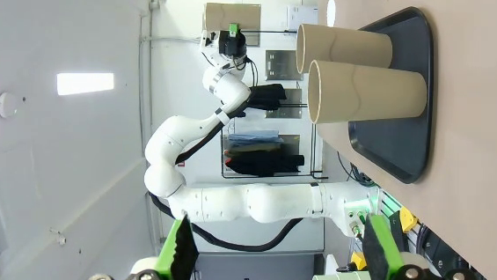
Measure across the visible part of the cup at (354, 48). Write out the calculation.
True size: about 16.7 cm
Opposite edges: (296, 48), (391, 48)
Size in pixels = 391 - 296 = 95 px
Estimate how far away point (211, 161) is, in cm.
429.0
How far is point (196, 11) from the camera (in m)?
4.10
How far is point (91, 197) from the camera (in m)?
2.54
